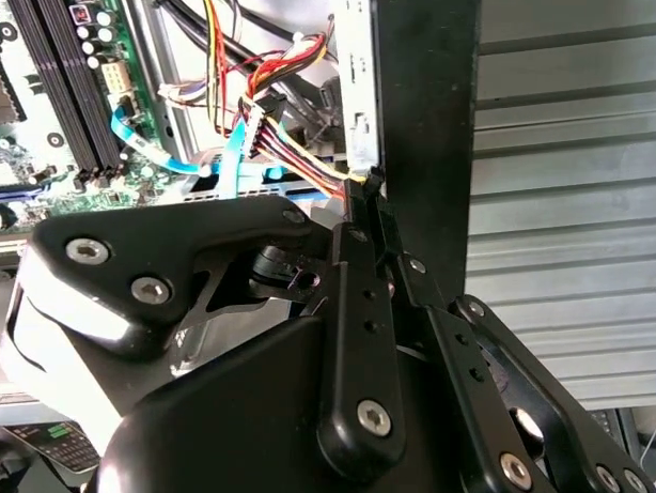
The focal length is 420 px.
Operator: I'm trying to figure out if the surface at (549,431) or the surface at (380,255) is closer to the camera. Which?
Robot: Out of the surface at (549,431) and the surface at (380,255), closest to the camera is the surface at (549,431).
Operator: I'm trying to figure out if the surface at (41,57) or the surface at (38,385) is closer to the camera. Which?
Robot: Out of the surface at (41,57) and the surface at (38,385), closest to the camera is the surface at (38,385).
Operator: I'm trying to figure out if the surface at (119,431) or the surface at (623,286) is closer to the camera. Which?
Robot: Out of the surface at (119,431) and the surface at (623,286), closest to the camera is the surface at (119,431).
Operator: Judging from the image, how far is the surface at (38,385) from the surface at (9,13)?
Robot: A straight line from the surface at (38,385) to the surface at (9,13) would be 30.9 cm long.
